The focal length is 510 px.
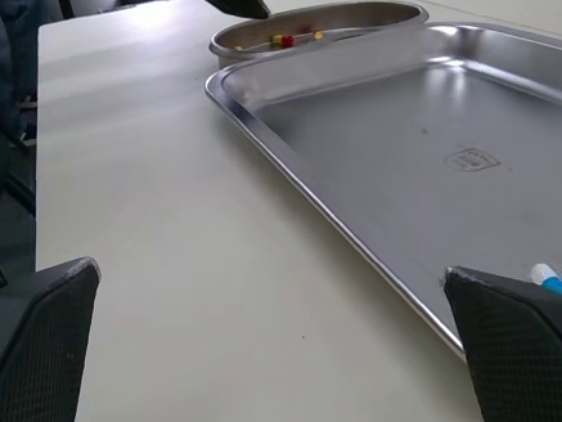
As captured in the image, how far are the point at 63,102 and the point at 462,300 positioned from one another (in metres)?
0.368

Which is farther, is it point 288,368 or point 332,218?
point 332,218

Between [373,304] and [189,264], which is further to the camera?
[189,264]

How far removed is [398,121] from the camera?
0.975 feet

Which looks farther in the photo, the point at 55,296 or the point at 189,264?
the point at 189,264

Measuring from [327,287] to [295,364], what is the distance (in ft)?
0.122

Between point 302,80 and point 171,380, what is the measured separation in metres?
0.242

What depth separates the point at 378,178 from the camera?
24.4cm

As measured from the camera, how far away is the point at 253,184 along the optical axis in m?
0.250

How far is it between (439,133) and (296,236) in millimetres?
117

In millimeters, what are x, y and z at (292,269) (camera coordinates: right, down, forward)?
(4, 22, 191)

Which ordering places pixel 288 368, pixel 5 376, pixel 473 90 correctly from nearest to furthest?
pixel 5 376, pixel 288 368, pixel 473 90

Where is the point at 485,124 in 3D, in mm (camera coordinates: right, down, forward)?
(110, -46, 284)

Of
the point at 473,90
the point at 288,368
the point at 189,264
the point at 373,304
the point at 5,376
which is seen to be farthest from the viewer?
the point at 473,90

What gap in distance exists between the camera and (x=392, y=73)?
0.360m

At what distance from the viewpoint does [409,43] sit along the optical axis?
1.195 feet

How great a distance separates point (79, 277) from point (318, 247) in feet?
0.414

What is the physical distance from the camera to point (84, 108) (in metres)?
0.369

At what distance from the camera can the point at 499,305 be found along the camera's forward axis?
0.084 m

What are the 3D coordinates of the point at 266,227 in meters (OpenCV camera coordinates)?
(-0.006, 0.007, 0.217)

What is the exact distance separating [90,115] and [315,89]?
0.525ft

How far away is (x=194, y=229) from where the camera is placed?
0.220 metres

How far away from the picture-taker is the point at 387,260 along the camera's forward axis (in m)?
0.160
